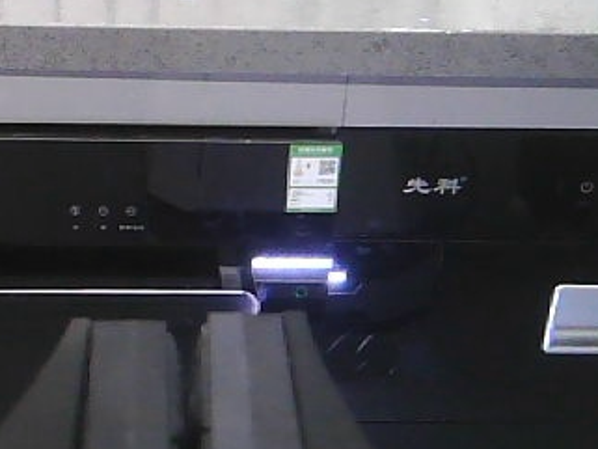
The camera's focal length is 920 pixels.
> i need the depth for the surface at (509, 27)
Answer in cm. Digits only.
77.9
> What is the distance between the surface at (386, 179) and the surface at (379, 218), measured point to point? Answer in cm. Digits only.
3.9
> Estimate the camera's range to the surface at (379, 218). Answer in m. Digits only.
0.839
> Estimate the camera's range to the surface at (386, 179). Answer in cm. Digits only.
82.1
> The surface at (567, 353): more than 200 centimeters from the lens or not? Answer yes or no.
No
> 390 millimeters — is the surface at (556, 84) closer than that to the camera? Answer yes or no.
No
